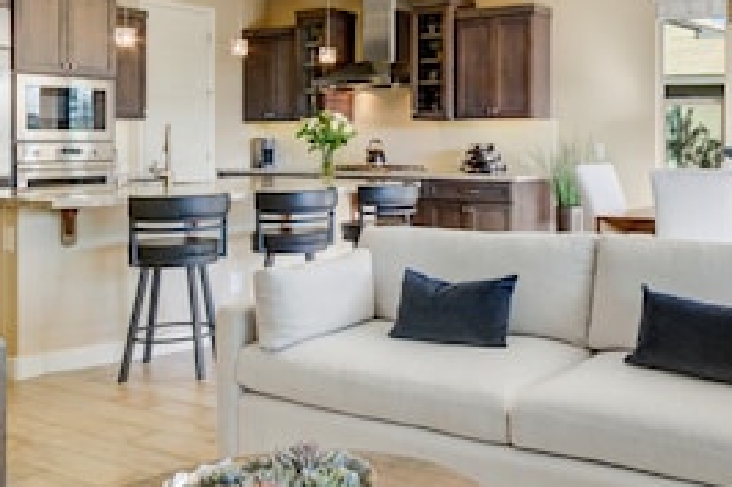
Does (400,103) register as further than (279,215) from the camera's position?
Yes

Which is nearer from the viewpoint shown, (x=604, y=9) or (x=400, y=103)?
(x=604, y=9)

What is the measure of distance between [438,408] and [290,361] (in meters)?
0.62

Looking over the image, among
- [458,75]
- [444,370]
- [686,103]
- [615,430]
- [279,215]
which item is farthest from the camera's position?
[458,75]

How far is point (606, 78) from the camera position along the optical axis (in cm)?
670

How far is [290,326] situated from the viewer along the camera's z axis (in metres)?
3.13

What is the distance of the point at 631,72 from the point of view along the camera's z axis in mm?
6533

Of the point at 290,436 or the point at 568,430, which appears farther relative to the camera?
the point at 290,436

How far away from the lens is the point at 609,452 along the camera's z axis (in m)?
2.32

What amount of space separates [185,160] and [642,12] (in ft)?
15.9

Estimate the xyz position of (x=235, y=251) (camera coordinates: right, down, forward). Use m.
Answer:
(-0.74, 0.02, 5.21)

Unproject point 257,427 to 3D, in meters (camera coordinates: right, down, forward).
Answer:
(-0.35, 0.63, 3.15)

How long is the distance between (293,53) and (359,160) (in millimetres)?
1320

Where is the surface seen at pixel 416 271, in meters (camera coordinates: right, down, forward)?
(0.22, 0.10, 3.33)

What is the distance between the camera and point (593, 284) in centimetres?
300

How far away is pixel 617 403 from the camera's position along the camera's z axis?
2.35m

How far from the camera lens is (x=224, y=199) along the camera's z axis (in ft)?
14.5

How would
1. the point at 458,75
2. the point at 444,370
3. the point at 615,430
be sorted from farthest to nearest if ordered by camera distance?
the point at 458,75
the point at 444,370
the point at 615,430

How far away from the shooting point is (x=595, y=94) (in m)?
6.79

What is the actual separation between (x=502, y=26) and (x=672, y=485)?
551 centimetres

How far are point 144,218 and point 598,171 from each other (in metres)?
2.74

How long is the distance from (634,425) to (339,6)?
700 cm

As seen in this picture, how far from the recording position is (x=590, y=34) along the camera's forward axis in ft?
22.1
